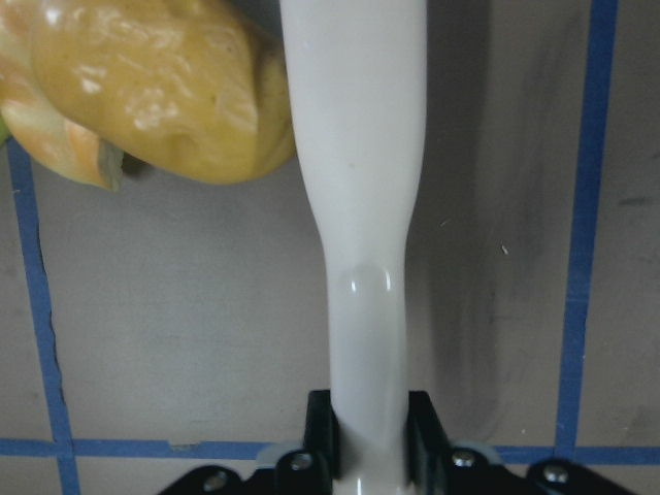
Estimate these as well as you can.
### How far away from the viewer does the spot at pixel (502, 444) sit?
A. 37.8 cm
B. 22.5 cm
B

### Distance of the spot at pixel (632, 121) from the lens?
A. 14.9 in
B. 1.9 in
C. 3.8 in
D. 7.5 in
D

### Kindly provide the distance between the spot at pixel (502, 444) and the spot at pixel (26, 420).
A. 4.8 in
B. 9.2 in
B

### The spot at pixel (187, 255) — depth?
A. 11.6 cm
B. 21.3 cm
B

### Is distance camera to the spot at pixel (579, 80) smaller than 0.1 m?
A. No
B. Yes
A

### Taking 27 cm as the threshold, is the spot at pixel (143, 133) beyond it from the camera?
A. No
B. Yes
A

